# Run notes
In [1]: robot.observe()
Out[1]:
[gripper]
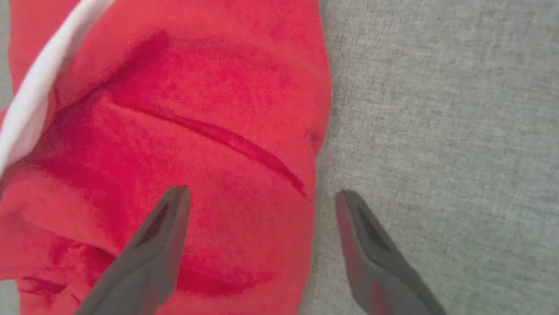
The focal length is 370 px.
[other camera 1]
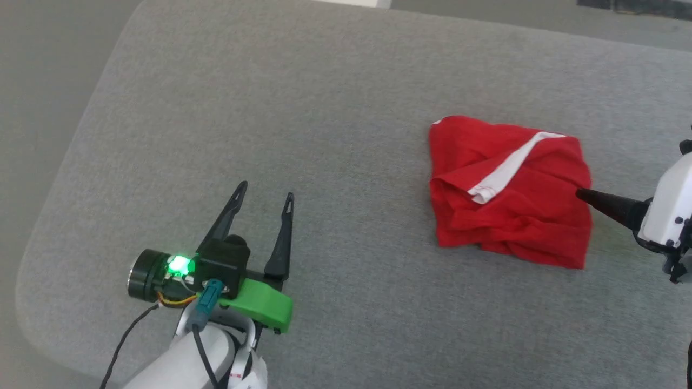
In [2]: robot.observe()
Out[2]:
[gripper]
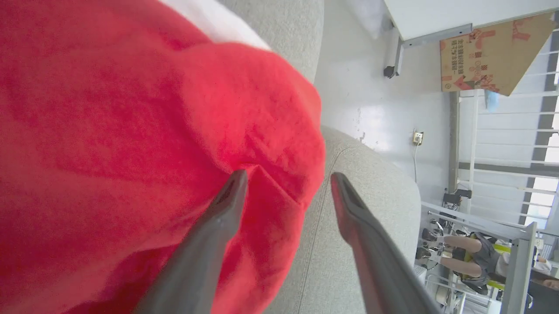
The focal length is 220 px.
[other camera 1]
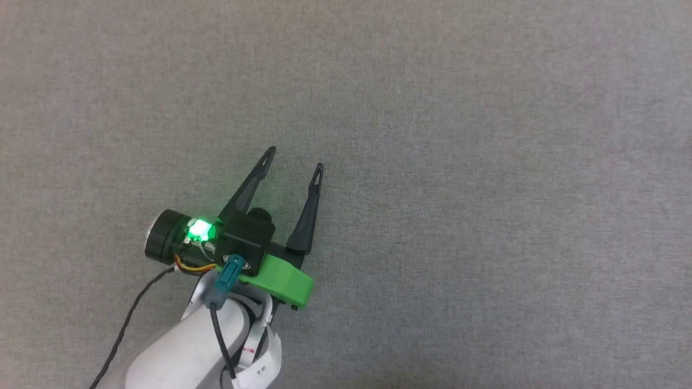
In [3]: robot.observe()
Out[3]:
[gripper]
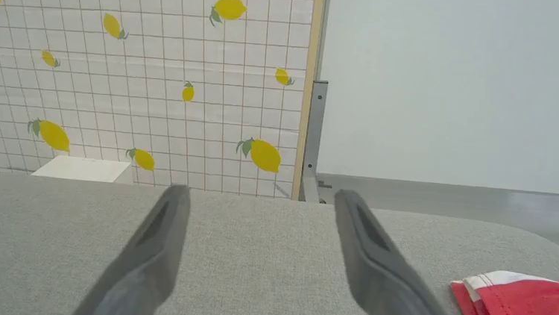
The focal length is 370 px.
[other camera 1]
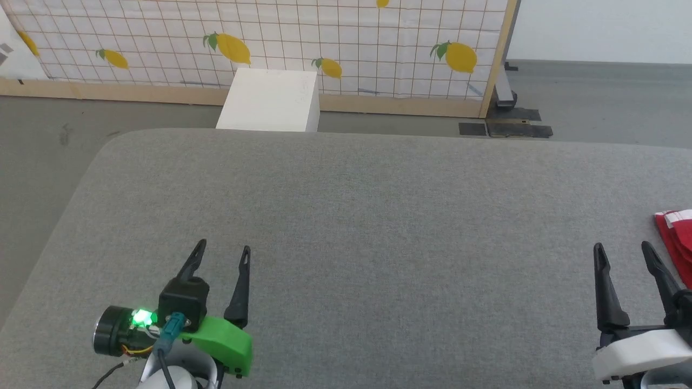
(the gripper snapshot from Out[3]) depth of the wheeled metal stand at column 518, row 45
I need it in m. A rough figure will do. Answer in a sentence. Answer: The wheeled metal stand at column 518, row 45 is at a depth of 1.03 metres.
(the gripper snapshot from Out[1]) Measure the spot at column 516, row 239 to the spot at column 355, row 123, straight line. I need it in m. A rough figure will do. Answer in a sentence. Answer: Going straight from the spot at column 516, row 239 to the spot at column 355, row 123 covers 0.06 metres.
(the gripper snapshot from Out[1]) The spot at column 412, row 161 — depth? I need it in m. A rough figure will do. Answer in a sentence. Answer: In camera coordinates, the spot at column 412, row 161 has a depth of 0.13 metres.
